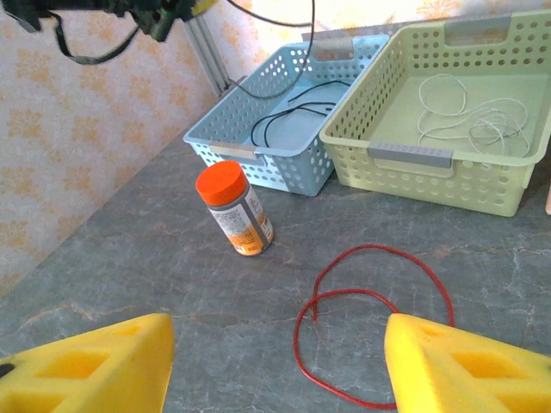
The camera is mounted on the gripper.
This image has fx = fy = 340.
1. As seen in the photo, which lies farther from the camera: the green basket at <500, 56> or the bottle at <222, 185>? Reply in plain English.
In this photo, of the green basket at <500, 56> and the bottle at <222, 185>, the more distant one is the green basket.
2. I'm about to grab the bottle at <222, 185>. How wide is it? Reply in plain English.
The bottle at <222, 185> is roughly 50 mm across.
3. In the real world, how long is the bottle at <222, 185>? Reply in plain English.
The real-world length of the bottle at <222, 185> comes to approximately 115 mm.
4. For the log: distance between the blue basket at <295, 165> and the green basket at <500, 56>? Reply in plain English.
The green basket at <500, 56> lies at a distance from the blue basket at <295, 165> of about 341 mm.
